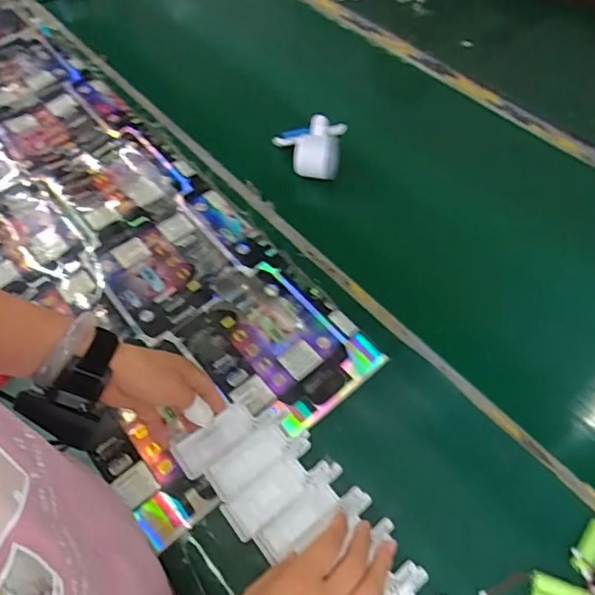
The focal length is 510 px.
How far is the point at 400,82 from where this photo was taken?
1.010m

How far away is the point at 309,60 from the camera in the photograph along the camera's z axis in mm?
1170

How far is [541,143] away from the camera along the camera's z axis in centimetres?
79.2

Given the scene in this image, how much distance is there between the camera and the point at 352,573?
413 millimetres

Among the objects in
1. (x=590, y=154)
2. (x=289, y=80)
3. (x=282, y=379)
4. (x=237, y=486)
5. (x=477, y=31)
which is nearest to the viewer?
(x=237, y=486)

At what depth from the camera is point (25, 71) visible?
91.6cm

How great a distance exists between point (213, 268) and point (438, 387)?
0.308 meters

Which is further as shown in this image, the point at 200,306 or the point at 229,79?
the point at 229,79

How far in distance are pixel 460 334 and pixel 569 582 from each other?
669mm

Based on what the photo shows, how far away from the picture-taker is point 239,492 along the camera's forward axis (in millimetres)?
507

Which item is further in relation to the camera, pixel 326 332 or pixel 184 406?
pixel 326 332

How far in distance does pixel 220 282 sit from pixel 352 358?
0.191m

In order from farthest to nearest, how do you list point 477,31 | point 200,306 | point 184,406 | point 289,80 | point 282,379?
point 289,80 > point 477,31 > point 200,306 > point 282,379 > point 184,406

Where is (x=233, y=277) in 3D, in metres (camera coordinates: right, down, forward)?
(-0.081, -0.026, 0.648)

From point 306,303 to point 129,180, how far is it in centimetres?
34.6

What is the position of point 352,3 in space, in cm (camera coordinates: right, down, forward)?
(11.3, -60.0, 103.1)

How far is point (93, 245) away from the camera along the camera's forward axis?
27.16 inches

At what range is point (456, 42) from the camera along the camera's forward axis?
0.924m

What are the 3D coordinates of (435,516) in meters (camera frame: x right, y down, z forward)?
(0.130, 0.207, 0.492)

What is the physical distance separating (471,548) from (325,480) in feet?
0.475

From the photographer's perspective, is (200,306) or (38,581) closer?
(38,581)

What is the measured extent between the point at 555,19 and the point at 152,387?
2.980ft

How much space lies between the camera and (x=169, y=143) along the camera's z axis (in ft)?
2.607
